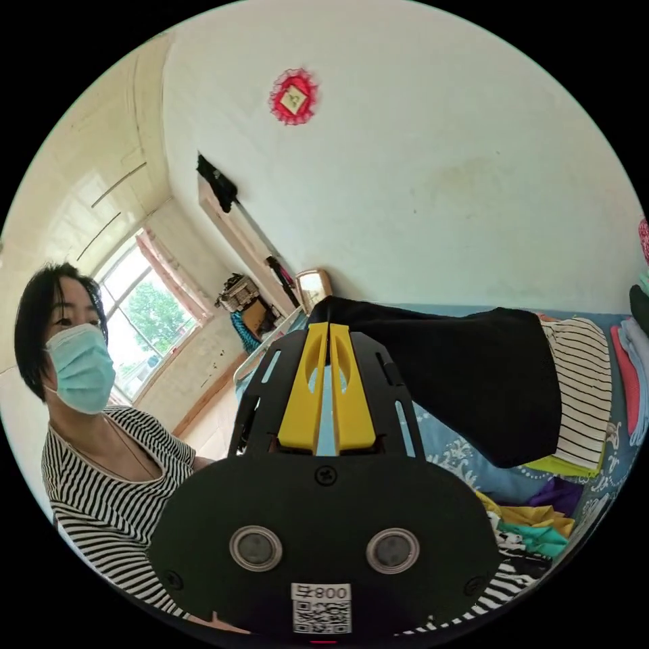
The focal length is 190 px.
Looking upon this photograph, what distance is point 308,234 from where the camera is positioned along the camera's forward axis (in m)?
1.02

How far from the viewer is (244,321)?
2.63 metres

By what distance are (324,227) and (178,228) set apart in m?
3.30

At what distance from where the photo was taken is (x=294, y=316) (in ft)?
5.09

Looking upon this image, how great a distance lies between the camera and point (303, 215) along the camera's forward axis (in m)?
0.91

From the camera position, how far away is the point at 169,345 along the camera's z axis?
2.71 m

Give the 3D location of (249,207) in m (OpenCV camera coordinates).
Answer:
(-0.570, -0.911, 1.169)

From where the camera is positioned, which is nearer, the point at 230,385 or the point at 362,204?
the point at 362,204

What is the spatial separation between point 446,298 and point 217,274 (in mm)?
3405

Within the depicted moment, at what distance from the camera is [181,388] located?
2791mm

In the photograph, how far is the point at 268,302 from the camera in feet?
9.06

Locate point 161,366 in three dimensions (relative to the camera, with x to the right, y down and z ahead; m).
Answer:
(-2.944, 0.650, 2.591)

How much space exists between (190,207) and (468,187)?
3.39 metres

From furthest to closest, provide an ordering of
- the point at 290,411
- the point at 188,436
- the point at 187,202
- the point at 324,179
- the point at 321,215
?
the point at 188,436
the point at 187,202
the point at 321,215
the point at 324,179
the point at 290,411

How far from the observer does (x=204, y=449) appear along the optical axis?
211.3cm

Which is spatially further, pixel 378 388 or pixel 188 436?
pixel 188 436

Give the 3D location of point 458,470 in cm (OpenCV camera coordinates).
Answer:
(32.6, 34.4, 32.0)

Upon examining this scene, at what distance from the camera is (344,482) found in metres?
0.04

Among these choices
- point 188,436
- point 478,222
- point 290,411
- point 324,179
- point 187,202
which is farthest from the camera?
point 188,436

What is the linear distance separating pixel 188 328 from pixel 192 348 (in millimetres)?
355

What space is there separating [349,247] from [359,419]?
0.95 metres

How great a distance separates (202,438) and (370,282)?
327.2 cm
